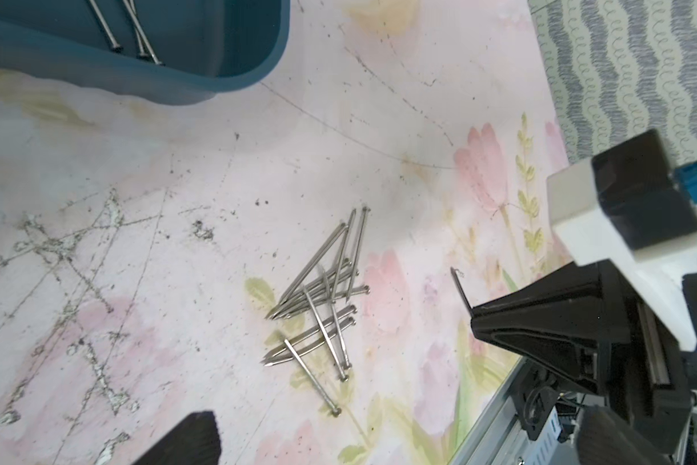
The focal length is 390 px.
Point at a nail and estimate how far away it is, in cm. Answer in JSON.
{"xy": [335, 410], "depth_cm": 27.6}
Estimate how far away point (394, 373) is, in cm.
32.4
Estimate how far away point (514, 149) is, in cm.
51.7
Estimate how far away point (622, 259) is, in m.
0.155
